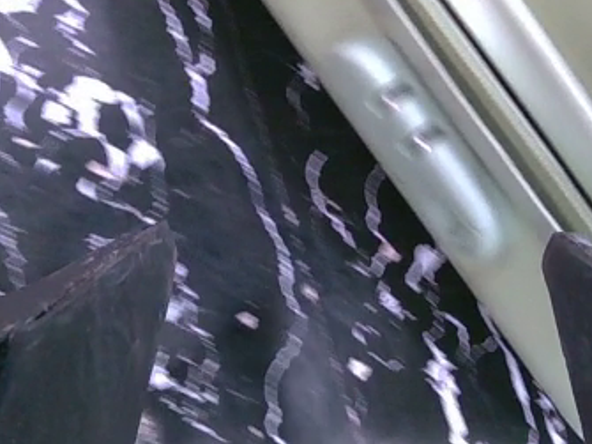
The camera is separated from the spot at [500, 405] by 29 cm.
The spot at [228, 427] has a depth from the camera of 26 cm.
The spot at [296, 313] lies at roughly 27 cm from the camera.
When the spot at [66, 41] and the spot at [455, 110] are compared by distance to the camera, the closer is the spot at [455, 110].
The spot at [290, 294] appears at a camera distance of 27 cm.
